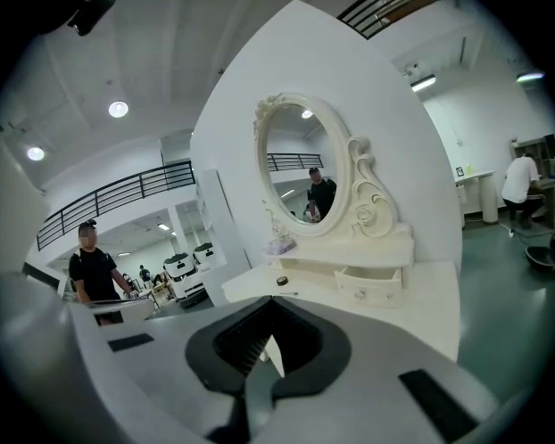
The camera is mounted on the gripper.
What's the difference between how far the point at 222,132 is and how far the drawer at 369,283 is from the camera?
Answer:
That's about 88.3 centimetres.
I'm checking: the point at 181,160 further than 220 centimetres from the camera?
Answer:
Yep
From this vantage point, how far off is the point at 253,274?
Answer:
The camera is 77.4 centimetres from the point at 253,274.
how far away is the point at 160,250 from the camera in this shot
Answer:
It's roughly 400.8 centimetres from the lens.
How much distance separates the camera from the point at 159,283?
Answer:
I'd say 363.7 centimetres.
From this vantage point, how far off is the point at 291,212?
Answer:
I'd estimate 72.3 centimetres.
